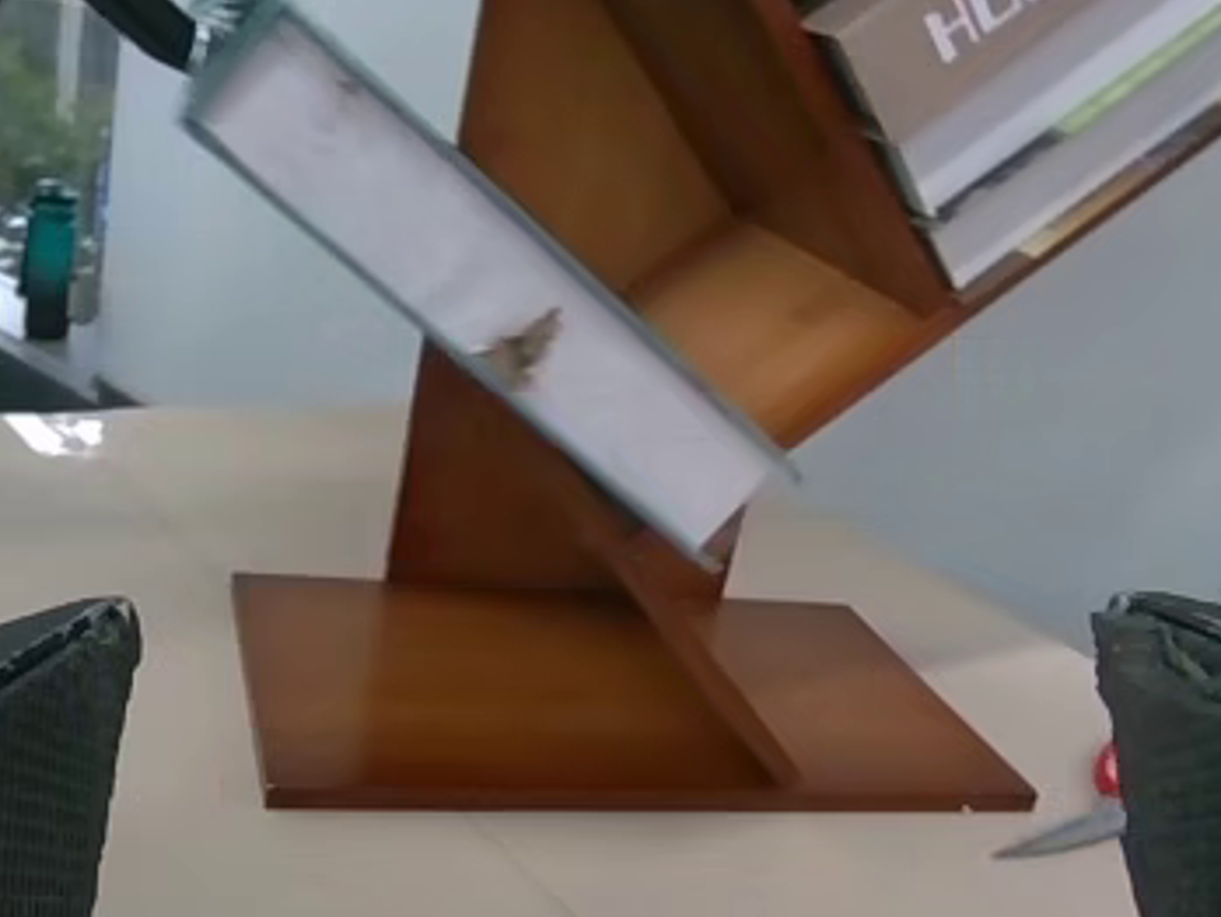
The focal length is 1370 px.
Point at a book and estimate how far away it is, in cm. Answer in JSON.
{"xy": [281, 103], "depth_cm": 32.5}
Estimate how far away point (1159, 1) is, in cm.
38.1
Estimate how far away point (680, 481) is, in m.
0.38
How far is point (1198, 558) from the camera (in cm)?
67.4
